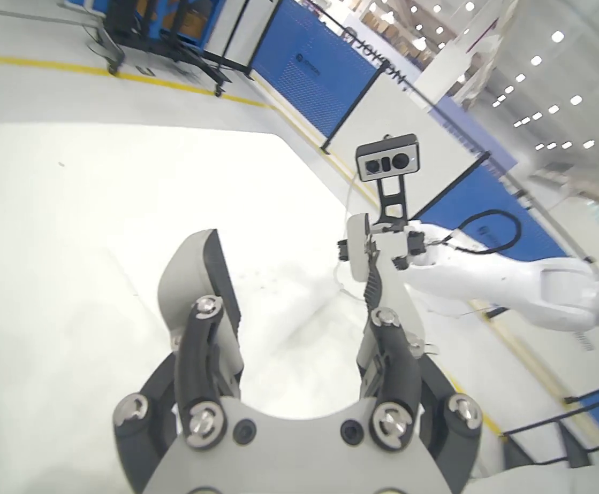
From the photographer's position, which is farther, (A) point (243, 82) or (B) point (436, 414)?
(A) point (243, 82)

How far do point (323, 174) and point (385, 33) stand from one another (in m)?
3.977

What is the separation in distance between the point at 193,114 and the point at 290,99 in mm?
1729

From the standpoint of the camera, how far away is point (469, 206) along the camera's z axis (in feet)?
8.911

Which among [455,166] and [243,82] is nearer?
[455,166]

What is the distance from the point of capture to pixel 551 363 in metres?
2.727

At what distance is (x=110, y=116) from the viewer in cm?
145.9

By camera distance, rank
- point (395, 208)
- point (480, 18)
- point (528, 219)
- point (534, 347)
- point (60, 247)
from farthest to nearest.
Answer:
1. point (480, 18)
2. point (534, 347)
3. point (528, 219)
4. point (395, 208)
5. point (60, 247)

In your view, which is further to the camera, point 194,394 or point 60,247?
point 60,247

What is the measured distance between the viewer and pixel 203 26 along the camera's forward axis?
2595 millimetres

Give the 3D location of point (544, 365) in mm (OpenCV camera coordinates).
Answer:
(2896, 1395, 2745)

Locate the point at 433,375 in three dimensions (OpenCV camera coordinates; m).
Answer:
(0.044, 0.042, 0.081)

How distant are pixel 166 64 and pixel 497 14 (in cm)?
498.0

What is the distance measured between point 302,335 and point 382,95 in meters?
3.153

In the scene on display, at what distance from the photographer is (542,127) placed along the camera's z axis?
4.581 metres

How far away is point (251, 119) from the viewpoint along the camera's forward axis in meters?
2.628

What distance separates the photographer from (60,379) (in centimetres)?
18.7

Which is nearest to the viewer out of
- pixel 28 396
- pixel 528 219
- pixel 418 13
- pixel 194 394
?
pixel 194 394

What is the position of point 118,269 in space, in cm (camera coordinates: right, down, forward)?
(-19.2, 2.3, 26.5)

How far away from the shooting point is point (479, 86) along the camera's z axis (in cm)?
477.3

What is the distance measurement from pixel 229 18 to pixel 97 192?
350.2 centimetres

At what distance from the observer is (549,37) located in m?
3.485

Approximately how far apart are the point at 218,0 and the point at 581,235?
5788 mm
